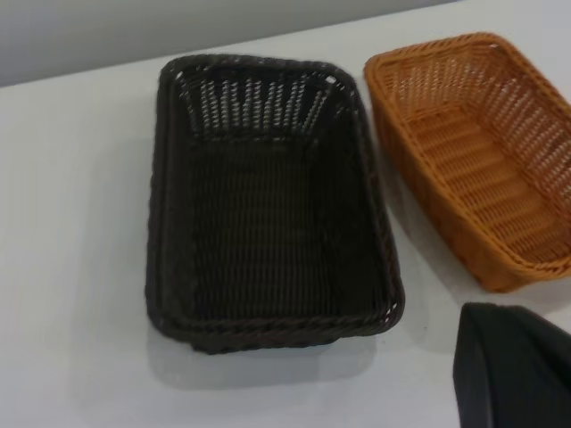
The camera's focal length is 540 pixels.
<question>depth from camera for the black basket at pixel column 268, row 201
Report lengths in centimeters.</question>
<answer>Approximately 58.0 cm</answer>
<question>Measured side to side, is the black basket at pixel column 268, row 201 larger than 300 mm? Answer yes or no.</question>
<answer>No</answer>
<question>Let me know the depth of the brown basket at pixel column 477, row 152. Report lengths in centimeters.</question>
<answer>Approximately 65.7 cm</answer>
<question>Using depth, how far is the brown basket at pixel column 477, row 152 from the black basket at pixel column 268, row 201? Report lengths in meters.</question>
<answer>Approximately 0.266 m</answer>
